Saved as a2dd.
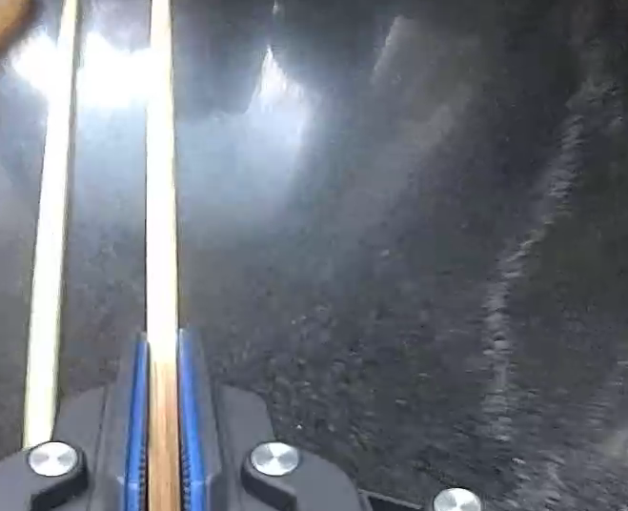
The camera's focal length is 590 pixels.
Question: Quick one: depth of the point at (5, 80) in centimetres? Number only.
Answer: 17.1

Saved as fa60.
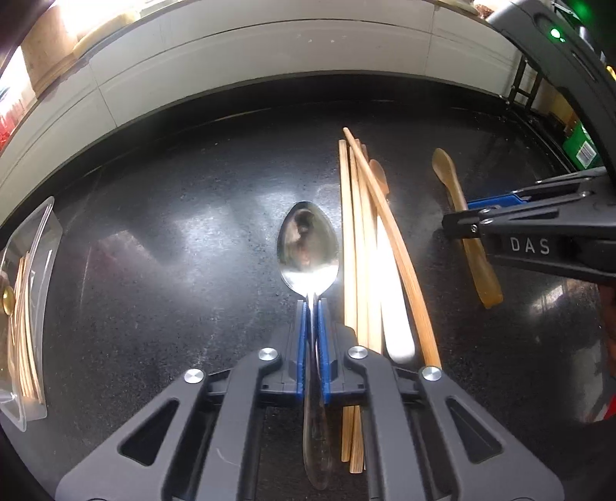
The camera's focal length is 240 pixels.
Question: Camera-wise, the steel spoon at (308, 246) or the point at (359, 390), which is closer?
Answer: point at (359, 390)

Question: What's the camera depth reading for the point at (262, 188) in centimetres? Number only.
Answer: 18.0

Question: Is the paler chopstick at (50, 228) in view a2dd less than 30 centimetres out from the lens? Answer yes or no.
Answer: yes

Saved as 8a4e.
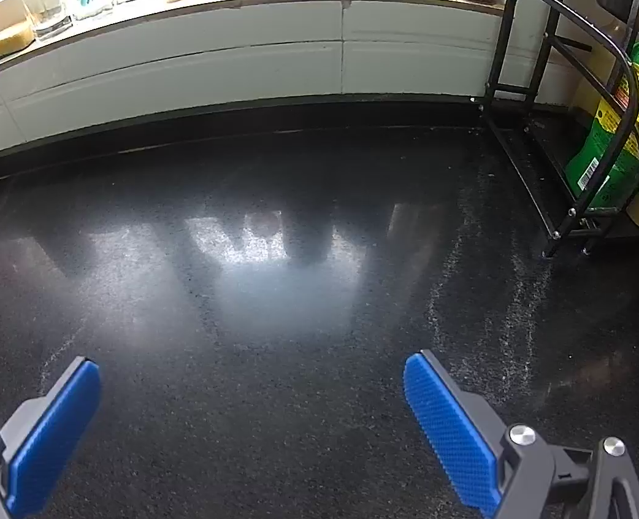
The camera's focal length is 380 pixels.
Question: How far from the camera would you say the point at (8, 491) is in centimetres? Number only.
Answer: 4.2

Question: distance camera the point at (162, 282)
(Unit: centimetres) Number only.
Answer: 32.6

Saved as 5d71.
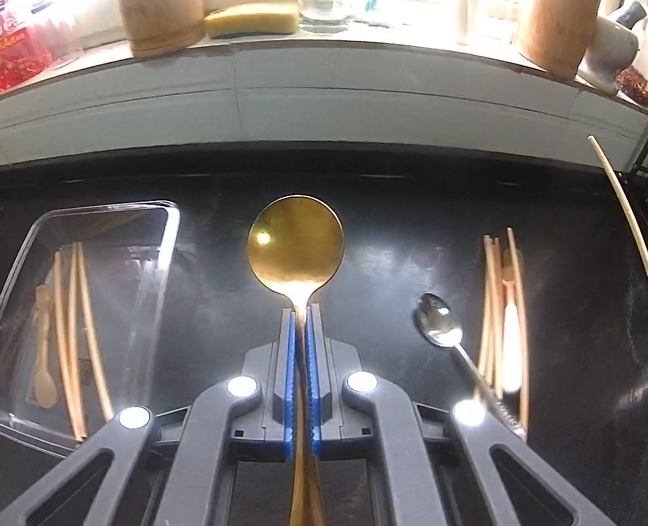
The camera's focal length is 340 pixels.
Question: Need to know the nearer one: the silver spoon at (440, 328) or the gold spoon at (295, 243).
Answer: gold spoon

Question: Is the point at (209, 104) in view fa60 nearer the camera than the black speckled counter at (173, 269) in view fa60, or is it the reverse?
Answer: black speckled counter at (173, 269) in view fa60

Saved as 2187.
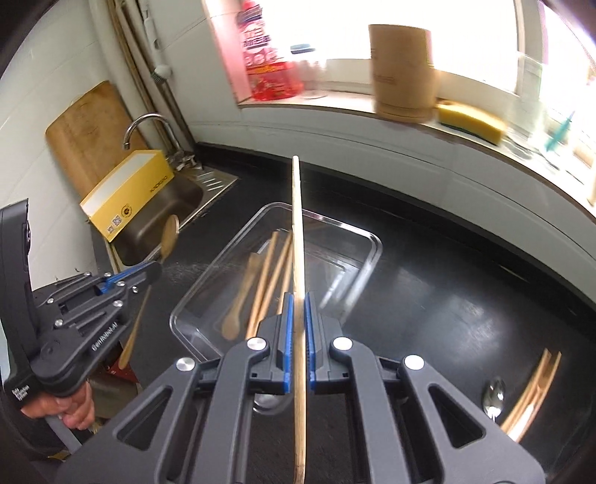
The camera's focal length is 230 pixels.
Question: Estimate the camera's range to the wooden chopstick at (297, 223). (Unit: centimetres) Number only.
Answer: 14.4

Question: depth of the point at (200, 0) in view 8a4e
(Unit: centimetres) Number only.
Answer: 32.3

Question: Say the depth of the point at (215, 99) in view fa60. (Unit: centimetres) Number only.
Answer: 22.8

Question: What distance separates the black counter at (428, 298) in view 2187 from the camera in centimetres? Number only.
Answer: 27.8

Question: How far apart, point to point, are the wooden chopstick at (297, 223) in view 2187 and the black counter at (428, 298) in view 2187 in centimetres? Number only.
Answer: 24.3

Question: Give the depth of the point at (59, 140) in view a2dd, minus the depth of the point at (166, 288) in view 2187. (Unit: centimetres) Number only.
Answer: -20.3

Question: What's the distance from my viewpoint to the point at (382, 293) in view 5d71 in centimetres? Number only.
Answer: 33.3

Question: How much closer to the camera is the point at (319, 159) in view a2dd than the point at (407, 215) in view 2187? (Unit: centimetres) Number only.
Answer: 17.7

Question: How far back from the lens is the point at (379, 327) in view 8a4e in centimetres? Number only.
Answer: 31.1

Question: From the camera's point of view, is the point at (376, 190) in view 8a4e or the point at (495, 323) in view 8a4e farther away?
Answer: point at (376, 190) in view 8a4e

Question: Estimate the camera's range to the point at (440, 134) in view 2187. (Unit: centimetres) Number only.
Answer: 23.6

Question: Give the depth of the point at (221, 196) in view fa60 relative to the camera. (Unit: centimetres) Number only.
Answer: 17.8

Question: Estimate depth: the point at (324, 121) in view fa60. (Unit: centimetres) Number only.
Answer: 23.1

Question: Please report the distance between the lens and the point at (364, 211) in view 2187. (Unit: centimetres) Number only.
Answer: 39.7

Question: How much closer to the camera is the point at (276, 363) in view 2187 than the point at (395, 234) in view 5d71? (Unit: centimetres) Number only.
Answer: 30.5

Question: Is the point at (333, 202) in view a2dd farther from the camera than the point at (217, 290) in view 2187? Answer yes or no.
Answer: no

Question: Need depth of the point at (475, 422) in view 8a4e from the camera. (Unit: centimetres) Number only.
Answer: 7.5

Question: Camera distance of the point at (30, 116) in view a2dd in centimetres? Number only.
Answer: 17.0

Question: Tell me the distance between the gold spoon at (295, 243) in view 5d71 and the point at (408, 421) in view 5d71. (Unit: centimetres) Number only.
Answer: 8.7

